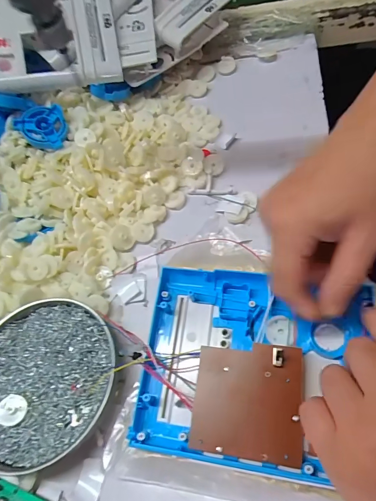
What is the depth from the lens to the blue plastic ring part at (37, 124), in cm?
38.6
